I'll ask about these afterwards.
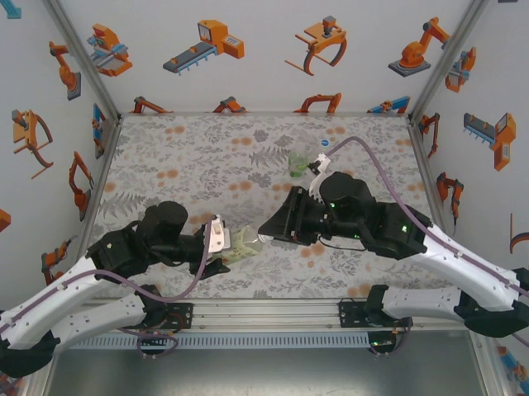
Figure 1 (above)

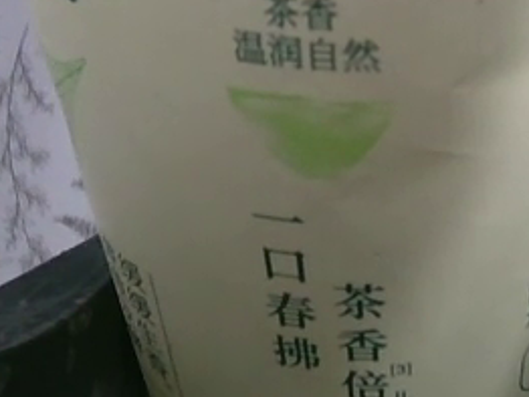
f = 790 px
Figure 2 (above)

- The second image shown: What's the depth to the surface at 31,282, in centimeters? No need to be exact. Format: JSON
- {"answer_cm": 9}
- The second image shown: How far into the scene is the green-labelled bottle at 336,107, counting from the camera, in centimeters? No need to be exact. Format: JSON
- {"answer_cm": 6}
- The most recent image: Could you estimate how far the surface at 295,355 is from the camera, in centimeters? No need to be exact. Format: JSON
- {"answer_cm": 8}
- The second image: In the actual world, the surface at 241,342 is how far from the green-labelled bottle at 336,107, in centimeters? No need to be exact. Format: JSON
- {"answer_cm": 3}
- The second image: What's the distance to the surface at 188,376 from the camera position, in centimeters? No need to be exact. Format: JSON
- {"answer_cm": 9}
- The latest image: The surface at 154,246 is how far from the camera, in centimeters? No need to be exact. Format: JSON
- {"answer_cm": 8}
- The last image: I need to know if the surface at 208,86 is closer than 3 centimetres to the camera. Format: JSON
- {"answer": false}
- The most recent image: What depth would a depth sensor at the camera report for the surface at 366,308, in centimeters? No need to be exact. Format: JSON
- {"answer_cm": 7}
